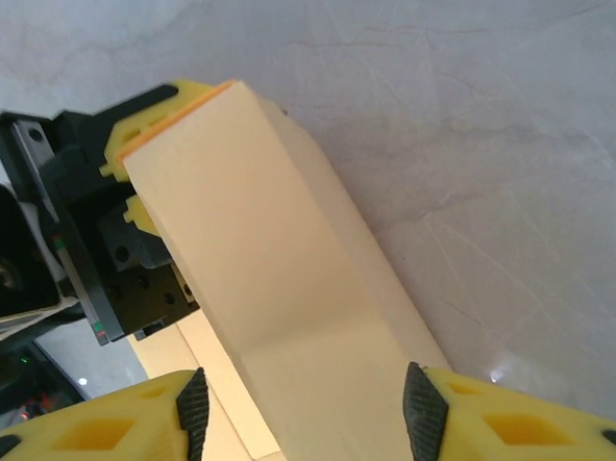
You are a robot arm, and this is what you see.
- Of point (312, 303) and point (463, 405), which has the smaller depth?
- point (463, 405)
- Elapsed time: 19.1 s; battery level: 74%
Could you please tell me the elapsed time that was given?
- The elapsed time given is 19.1 s.
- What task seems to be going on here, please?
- Handling or moving beige blocks
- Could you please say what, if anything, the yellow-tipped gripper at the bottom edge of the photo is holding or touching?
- Possibly the long beige block between its fingers
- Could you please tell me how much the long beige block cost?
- I'm sorry, but the photo doesn't show what it cost.
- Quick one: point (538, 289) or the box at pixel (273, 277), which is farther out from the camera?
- point (538, 289)
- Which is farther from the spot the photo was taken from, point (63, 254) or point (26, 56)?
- point (26, 56)
